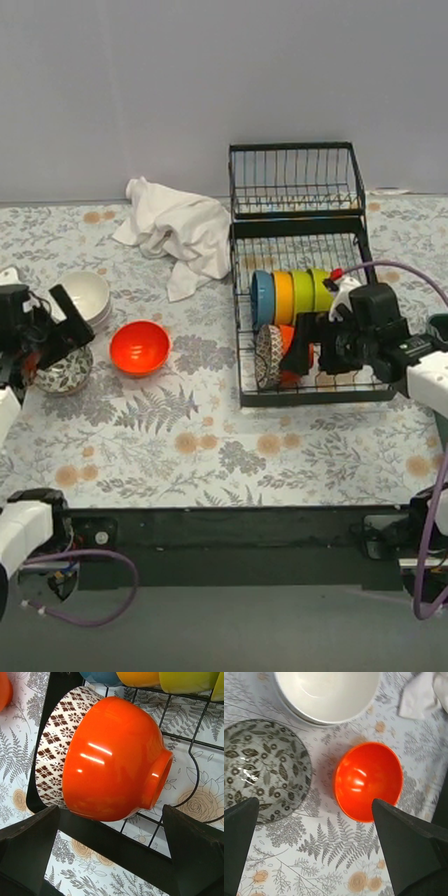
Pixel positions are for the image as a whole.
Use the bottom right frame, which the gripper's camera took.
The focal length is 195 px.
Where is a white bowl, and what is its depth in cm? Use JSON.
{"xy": [326, 685], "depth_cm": 25.6}
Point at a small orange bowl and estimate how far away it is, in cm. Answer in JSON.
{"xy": [368, 781], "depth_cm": 29.8}
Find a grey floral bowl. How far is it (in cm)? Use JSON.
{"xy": [257, 770], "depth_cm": 25.8}
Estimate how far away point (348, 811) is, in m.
0.268
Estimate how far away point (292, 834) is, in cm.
29.4
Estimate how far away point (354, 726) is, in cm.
31.2
